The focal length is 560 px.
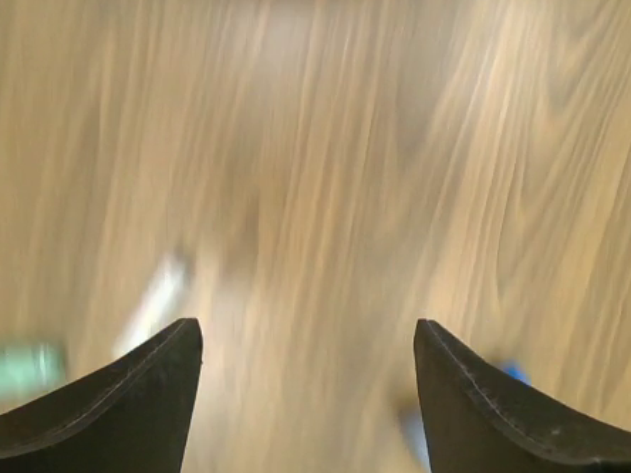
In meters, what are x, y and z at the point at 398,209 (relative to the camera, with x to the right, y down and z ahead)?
(0.040, -0.013, 0.271)

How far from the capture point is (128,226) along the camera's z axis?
266 mm

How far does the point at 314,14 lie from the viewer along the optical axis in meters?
0.26

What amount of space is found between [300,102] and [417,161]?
62mm

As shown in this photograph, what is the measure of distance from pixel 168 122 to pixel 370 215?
104 millimetres

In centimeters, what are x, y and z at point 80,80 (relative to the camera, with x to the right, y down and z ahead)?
(-10.6, -7.0, 25.6)

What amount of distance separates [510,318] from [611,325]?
0.182ft

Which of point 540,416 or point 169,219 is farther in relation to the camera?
point 169,219

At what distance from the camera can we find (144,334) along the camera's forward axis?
273mm

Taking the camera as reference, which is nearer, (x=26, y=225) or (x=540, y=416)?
(x=540, y=416)

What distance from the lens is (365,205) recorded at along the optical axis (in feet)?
0.89

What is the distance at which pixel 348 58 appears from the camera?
26.0cm

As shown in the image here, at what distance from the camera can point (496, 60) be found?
264mm

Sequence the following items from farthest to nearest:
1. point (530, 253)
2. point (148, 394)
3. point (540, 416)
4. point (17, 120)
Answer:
point (530, 253) → point (17, 120) → point (148, 394) → point (540, 416)

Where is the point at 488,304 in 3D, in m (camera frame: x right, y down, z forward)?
(0.088, 0.035, 0.280)

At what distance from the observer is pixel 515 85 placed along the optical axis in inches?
10.46

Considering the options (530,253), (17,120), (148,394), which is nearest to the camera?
(148,394)

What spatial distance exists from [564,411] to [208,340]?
214mm

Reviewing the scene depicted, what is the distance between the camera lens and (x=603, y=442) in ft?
0.22

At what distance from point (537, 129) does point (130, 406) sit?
0.777ft

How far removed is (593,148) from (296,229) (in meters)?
0.15

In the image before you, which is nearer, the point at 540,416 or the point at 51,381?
the point at 540,416

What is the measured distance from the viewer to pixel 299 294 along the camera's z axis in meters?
0.27
